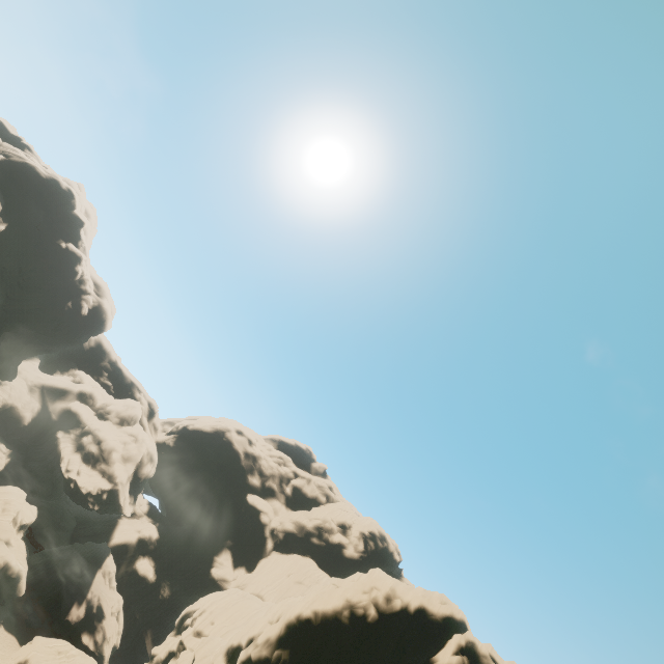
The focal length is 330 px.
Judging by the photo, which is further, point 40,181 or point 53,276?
point 53,276

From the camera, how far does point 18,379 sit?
70500mm

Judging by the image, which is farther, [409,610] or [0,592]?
[0,592]

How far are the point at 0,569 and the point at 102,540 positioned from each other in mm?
41396

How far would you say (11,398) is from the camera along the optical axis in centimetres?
6675

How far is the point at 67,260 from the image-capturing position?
5981 cm

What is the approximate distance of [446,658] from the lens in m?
25.2

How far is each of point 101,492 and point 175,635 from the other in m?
31.7

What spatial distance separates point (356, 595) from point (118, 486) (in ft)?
196

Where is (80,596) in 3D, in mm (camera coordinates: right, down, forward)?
(-42414, 44513, 55969)

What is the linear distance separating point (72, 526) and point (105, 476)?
20.2 m

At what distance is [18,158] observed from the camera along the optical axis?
50.6 m

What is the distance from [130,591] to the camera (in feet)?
256

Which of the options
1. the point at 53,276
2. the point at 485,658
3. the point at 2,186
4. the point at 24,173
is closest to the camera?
the point at 485,658

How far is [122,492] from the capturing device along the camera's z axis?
67.9m

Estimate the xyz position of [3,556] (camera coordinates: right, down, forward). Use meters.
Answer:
(-43.70, 29.90, 44.19)

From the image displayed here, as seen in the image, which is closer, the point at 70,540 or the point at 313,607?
the point at 313,607

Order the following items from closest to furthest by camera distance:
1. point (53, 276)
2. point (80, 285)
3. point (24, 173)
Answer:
point (24, 173) → point (53, 276) → point (80, 285)

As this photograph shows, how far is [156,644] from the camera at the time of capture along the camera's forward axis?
7294cm

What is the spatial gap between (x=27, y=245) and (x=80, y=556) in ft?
187

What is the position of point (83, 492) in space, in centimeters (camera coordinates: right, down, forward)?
(-4624, 2983, 6178)

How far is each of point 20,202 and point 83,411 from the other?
48.8 meters

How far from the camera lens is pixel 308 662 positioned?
25.9m
